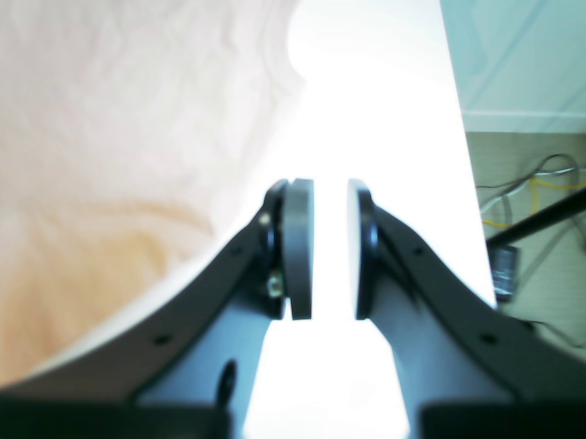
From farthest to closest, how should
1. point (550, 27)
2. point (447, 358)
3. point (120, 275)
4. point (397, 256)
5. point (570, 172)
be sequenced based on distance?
point (570, 172) → point (550, 27) → point (120, 275) → point (397, 256) → point (447, 358)

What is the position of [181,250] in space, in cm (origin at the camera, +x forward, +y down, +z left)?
(25.5, 2.2, 8.0)

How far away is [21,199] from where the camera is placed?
272 mm

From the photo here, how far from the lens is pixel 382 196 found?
27.0cm

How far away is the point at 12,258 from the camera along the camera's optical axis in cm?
25.4

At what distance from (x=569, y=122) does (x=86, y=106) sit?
59.14 inches

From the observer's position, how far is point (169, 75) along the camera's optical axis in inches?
12.38

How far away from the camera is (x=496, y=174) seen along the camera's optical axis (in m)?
1.14

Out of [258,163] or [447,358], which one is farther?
[258,163]

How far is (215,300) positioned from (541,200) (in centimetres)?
136.5

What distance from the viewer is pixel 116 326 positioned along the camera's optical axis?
23.6 centimetres

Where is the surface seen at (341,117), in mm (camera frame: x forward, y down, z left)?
(298, -91, -44)

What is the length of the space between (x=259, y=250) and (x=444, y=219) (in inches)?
8.59

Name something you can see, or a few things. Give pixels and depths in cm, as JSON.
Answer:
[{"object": "shirt", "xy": [71, 151], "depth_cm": 28.8}]

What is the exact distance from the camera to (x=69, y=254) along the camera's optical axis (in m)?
0.26

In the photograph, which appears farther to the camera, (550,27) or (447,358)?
(550,27)

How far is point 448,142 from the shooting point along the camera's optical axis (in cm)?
28.8

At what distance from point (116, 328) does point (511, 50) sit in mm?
1170
